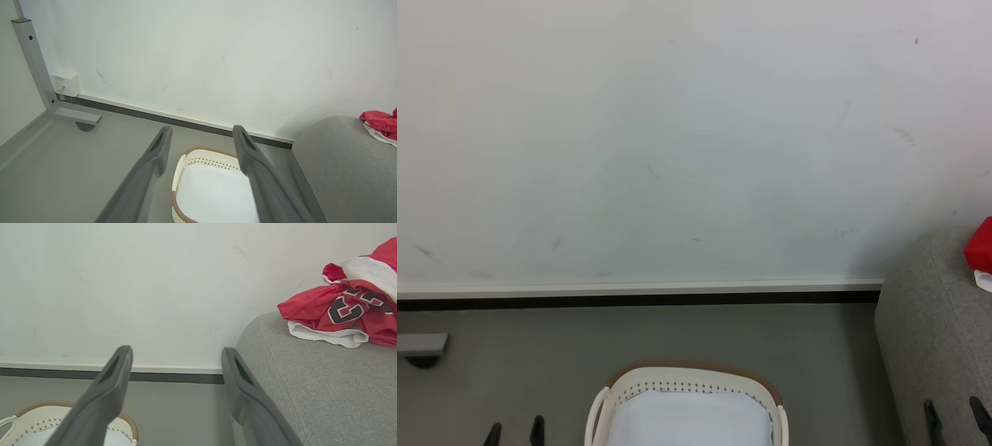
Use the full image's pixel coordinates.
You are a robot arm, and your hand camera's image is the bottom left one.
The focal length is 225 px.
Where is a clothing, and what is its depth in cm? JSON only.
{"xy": [384, 297], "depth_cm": 27.2}
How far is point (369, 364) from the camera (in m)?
0.285
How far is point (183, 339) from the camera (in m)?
0.702
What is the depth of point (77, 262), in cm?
60.3
